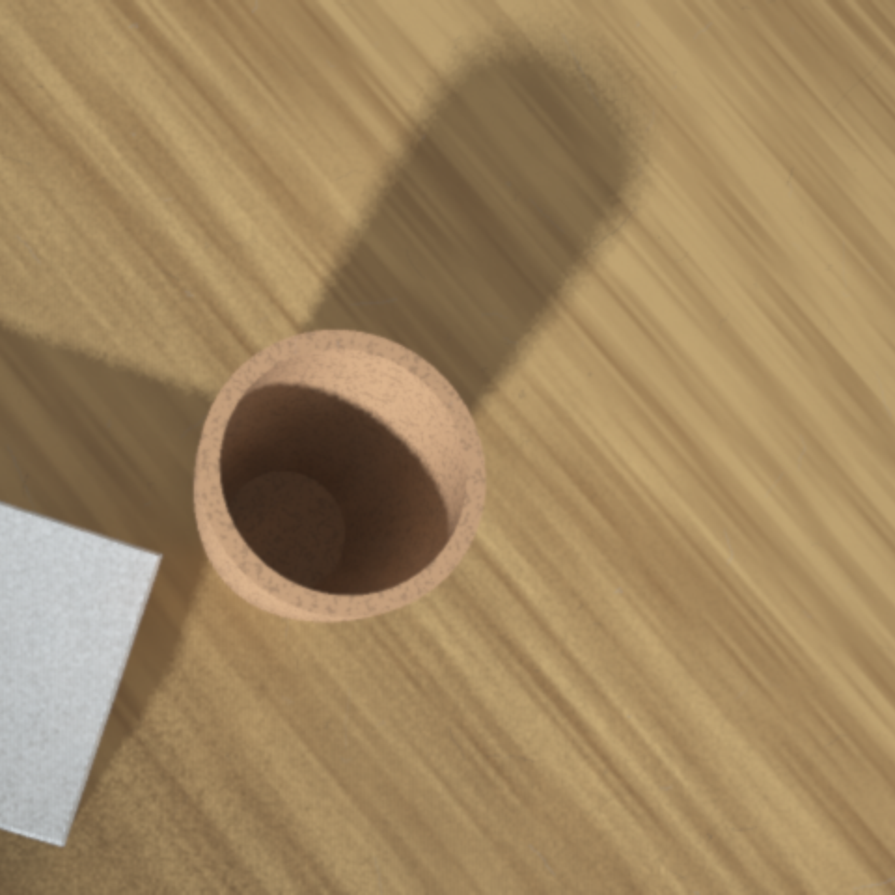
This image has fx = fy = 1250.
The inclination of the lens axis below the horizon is 68 degrees.
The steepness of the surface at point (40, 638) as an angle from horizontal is 0 degrees.
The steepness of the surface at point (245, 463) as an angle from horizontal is 79 degrees.
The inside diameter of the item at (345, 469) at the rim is 4.5 centimetres.
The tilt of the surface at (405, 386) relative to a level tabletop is 87 degrees.
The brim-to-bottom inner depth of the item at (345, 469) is 6.4 centimetres.
